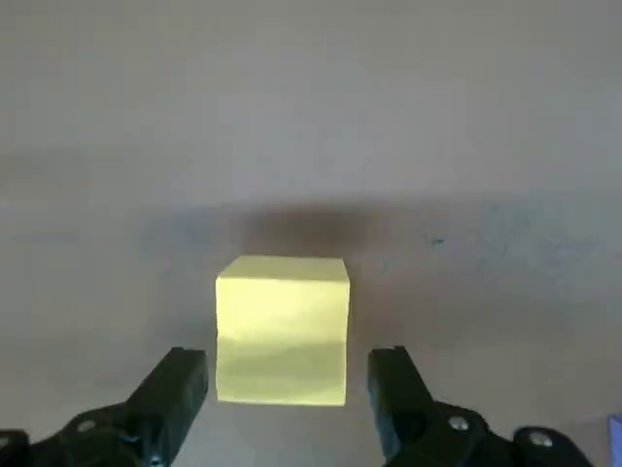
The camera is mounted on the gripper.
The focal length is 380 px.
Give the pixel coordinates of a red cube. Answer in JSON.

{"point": null}

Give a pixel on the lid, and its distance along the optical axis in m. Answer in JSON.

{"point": null, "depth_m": null}

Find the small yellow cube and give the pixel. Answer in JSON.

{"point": [283, 330]}

